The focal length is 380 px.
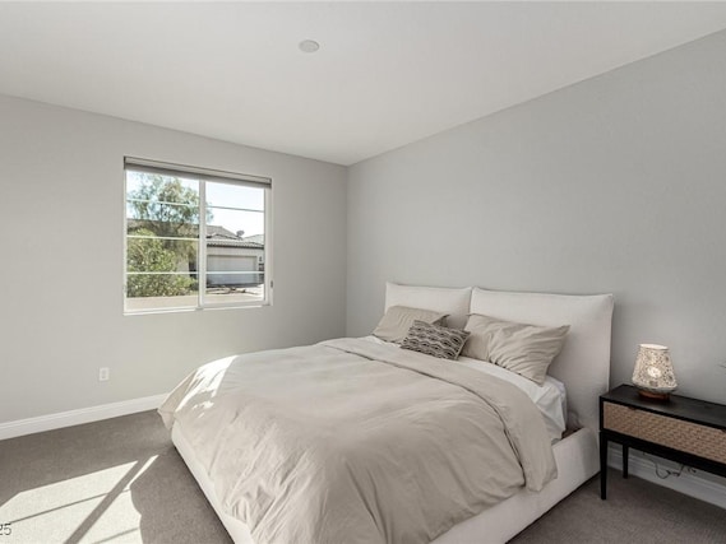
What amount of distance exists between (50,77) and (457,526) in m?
3.65

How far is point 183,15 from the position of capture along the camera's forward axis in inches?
77.8

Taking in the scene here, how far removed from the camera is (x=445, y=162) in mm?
3730

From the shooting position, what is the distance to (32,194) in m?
2.92

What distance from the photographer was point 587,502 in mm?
2214

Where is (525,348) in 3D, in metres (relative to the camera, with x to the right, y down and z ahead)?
(1.06, 0.50, 2.57)

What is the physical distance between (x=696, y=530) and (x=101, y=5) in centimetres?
400

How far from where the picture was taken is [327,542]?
4.07ft

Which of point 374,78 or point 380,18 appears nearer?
point 380,18

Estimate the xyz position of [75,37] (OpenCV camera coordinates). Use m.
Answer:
(-1.65, -1.35, 2.14)

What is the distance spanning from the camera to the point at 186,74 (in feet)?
8.42

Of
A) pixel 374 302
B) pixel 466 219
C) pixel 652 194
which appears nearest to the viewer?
pixel 652 194

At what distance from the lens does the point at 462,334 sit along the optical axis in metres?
2.94

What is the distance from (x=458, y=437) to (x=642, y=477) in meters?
1.63

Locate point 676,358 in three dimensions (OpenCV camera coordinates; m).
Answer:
(1.88, 0.52, 2.39)

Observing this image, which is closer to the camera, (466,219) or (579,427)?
(579,427)

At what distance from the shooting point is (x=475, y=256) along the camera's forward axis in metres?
3.50

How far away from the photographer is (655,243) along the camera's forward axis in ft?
8.12

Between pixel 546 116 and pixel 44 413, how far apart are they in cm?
457

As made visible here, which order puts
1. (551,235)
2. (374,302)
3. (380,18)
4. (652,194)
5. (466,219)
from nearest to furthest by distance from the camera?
1. (380,18)
2. (652,194)
3. (551,235)
4. (466,219)
5. (374,302)

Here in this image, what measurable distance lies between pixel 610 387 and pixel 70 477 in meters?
3.49

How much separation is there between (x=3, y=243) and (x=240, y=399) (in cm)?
241
